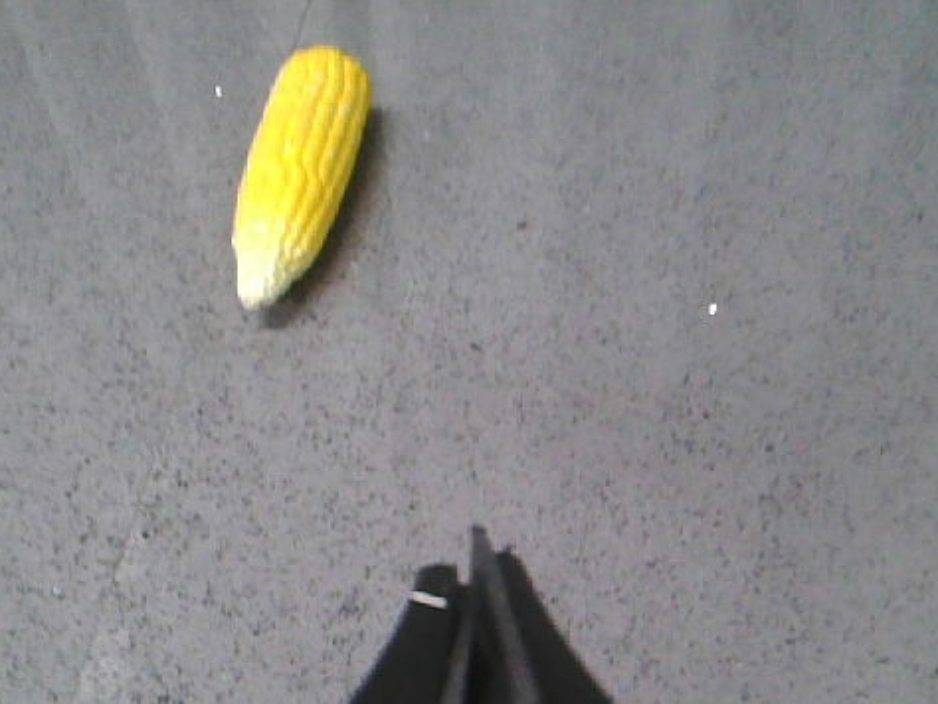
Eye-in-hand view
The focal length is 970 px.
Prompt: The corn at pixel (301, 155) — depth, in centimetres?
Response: About 45 cm

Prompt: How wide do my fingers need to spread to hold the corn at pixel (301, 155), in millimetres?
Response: About 46 mm

